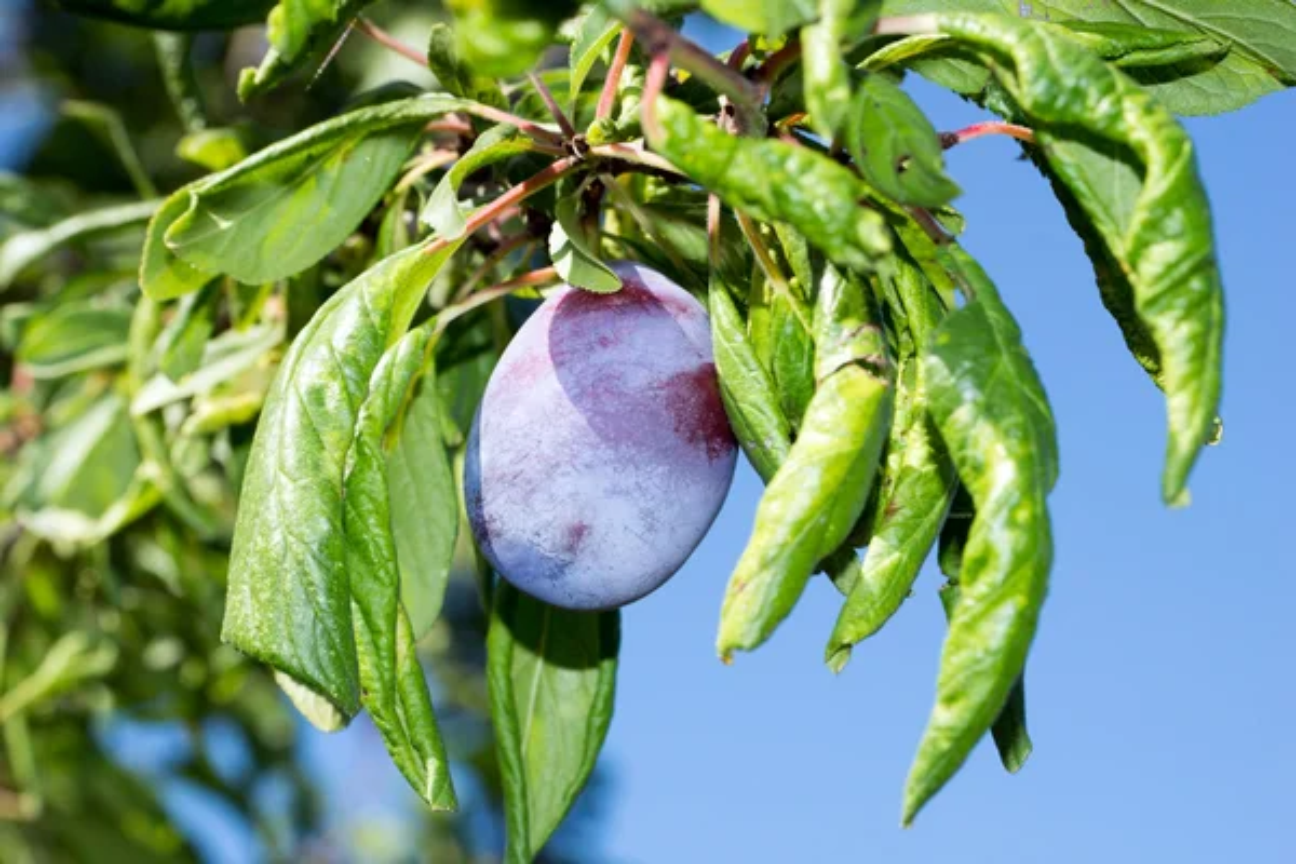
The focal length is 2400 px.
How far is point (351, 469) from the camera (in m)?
0.302
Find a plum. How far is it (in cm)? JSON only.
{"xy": [599, 443], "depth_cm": 30.9}
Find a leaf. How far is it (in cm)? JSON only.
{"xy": [1003, 519], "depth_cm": 26.2}
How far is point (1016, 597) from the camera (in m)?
0.260
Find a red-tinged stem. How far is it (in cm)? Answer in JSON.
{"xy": [513, 197], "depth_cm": 32.0}
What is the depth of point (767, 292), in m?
0.309
